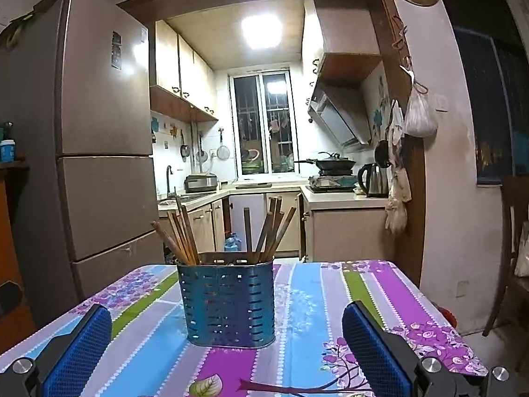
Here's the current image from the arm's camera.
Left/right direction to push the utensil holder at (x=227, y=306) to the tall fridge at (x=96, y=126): left.
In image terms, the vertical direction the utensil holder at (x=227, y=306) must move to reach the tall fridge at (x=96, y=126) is up.
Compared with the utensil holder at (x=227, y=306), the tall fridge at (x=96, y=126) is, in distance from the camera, farther.
